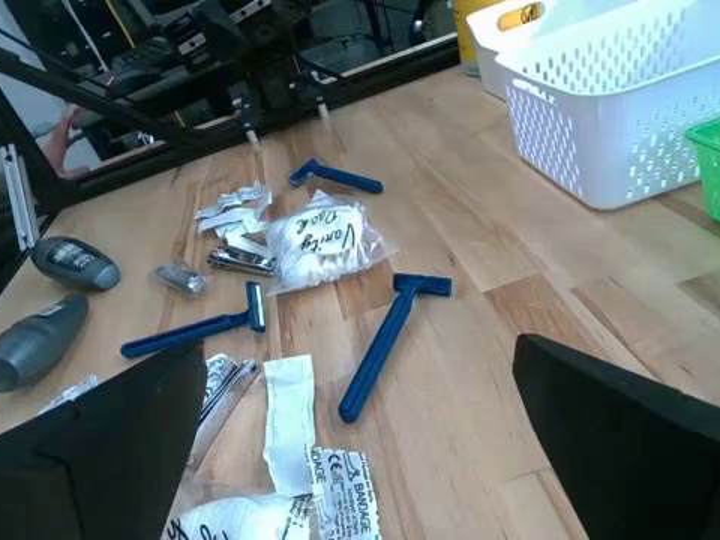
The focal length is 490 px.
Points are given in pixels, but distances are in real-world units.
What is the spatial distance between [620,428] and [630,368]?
0.608ft

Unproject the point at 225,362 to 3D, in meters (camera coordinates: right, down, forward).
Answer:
(-0.089, 0.061, 0.314)

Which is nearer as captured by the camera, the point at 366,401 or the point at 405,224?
the point at 366,401

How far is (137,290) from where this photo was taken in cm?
42.8

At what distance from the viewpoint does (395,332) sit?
287 millimetres

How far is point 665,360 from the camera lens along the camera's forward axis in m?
0.238

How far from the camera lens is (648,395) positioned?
3.07 inches

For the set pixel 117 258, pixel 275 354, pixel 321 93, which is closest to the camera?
pixel 275 354

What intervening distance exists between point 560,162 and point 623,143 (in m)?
0.057

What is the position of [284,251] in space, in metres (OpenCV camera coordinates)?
(-0.058, -0.014, 0.366)

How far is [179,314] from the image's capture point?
0.378 metres

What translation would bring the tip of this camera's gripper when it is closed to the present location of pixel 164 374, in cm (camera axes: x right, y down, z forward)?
(-3.6, -0.1, -2.8)

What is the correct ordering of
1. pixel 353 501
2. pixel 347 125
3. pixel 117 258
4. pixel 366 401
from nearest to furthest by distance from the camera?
pixel 353 501 < pixel 366 401 < pixel 117 258 < pixel 347 125

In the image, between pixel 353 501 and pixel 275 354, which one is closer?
pixel 353 501

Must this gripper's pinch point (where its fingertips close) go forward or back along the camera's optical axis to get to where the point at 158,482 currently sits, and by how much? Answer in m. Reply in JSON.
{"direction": "back", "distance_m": 0.030}

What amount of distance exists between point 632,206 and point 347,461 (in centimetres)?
25.4

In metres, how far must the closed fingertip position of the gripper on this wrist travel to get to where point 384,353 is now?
0.170

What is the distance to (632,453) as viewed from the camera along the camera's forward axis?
0.076 m

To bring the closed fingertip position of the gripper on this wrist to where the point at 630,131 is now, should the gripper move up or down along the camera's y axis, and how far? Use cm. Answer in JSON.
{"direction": "up", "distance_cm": 10.1}

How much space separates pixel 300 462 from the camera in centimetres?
23.9

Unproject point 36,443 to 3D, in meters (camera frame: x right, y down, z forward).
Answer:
(-0.041, 0.022, 0.058)

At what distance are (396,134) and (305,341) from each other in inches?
12.59

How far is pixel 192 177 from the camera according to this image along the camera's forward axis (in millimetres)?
632

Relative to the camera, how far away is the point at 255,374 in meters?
0.301

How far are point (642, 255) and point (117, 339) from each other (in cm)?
37.2

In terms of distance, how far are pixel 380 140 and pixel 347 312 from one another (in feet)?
0.952

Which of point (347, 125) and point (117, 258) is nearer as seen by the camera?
point (117, 258)
